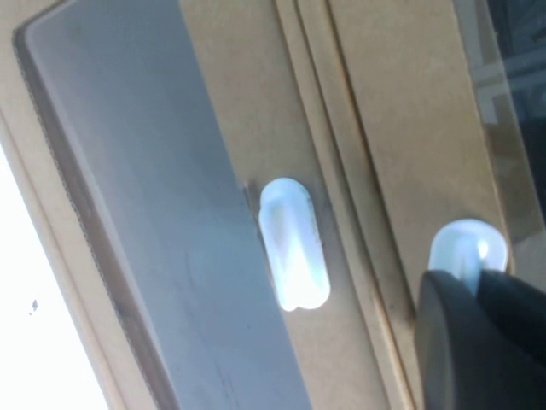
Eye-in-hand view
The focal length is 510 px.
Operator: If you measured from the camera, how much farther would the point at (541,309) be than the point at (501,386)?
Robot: 2.4 cm.
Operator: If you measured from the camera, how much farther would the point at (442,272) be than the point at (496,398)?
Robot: 4.9 cm.
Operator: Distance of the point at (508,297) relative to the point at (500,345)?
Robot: 2.1 cm.
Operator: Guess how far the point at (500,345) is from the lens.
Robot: 8.1 cm.
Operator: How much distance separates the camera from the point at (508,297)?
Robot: 9.9 cm.
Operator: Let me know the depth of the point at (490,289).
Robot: 10.4 cm.
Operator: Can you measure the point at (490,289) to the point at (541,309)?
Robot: 1.2 cm.
